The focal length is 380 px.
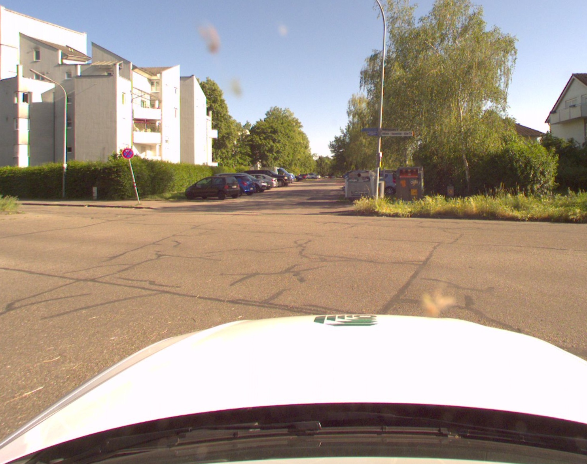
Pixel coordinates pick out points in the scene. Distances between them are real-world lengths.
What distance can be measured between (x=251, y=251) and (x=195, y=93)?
54960 millimetres

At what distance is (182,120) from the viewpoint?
57253mm

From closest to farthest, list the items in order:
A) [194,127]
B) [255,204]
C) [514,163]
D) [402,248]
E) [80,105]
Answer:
[402,248] → [514,163] → [255,204] → [80,105] → [194,127]

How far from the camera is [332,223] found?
12643mm

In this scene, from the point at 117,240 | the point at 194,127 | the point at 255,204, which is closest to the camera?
the point at 117,240

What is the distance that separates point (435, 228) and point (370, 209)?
4569 millimetres

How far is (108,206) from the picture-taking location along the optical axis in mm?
23178

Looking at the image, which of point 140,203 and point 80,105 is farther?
point 80,105

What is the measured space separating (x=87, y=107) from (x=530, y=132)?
2092 inches

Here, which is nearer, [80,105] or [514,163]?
[514,163]

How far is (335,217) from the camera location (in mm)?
14539

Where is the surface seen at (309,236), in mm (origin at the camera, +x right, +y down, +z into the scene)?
(442, 94, 9741)

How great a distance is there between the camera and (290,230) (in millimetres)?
10879

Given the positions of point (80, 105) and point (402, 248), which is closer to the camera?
point (402, 248)

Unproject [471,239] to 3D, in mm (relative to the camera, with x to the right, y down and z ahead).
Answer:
(4122, 179, 8537)

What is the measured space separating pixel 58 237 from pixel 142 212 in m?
7.78

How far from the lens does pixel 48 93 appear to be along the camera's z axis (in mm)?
43833

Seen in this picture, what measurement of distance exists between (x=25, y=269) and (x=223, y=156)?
72520mm

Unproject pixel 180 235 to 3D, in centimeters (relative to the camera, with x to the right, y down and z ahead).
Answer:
(-284, 3, 1053)

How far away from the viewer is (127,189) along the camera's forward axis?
2697cm

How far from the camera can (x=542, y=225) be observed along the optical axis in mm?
10777

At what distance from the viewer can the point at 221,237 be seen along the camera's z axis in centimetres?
1024

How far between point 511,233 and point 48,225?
14605 millimetres
